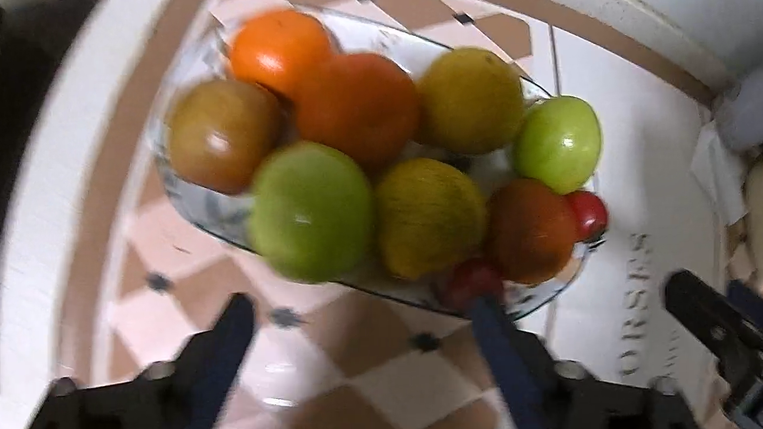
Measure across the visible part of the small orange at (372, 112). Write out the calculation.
Actual size ≈ 6.2 cm
Edges: (304, 76), (413, 134)
Size in the image = √((413 − 304)² + (134 − 76)²) = 123 px
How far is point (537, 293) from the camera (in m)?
0.185
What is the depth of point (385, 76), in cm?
16.8
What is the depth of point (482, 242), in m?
0.172
